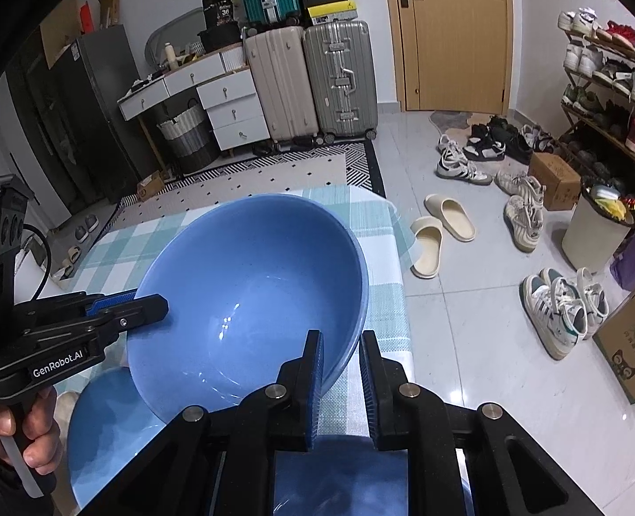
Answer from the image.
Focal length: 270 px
If I'm looking through this camera, how far away is the spot at column 330, row 411?
(a) 12.9 cm (b) 7.5 cm (c) 22.3 cm (d) 4.3 cm
Answer: c
I'd like the distance from the camera to the spot at column 186, row 205.
(a) 158.8 cm (b) 96.9 cm
Answer: a
Of the two, the spot at column 220, row 351 and the spot at column 419, row 166, which is closest to the camera?
(a) the spot at column 220, row 351 (b) the spot at column 419, row 166
Answer: a
Is the spot at column 473, row 276 nearer the camera than the bowl at column 247, row 294, or is it the reverse?
(a) the bowl at column 247, row 294 (b) the spot at column 473, row 276
Answer: a
Calculate the distance from the spot at column 419, row 166 to the bowl at column 247, row 294.
(a) 251.3 cm (b) 455.3 cm (c) 138.7 cm
Answer: c
whats closer to the camera the spot at column 232, row 243 or the spot at column 485, row 308
(a) the spot at column 232, row 243 (b) the spot at column 485, row 308
Answer: a
